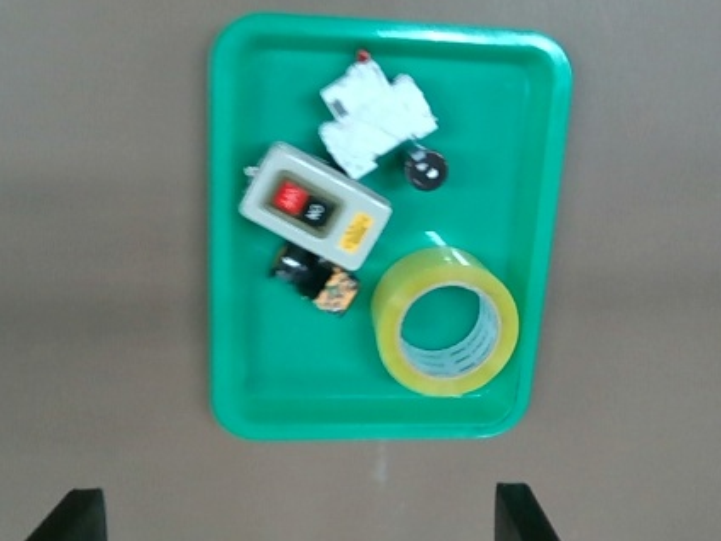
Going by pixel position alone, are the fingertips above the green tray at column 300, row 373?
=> No.
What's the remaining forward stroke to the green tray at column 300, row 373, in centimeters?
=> 38.8 cm.
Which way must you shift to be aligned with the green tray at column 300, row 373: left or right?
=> Left.
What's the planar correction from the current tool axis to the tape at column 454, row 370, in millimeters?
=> 98 mm right, then 68 mm down.
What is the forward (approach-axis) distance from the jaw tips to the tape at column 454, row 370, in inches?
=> 14.3 in.
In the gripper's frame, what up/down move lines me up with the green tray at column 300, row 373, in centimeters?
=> 7.7 cm down.
